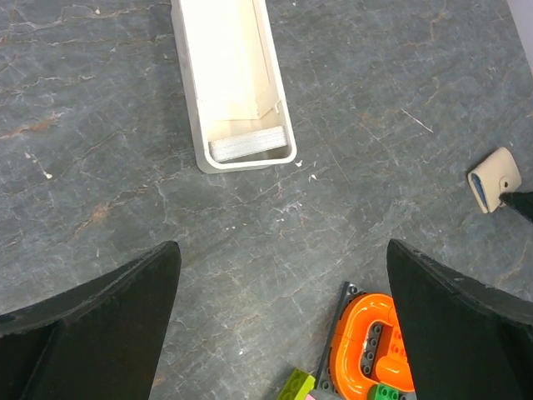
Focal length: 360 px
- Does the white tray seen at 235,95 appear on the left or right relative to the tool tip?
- left
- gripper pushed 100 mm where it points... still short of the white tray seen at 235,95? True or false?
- true
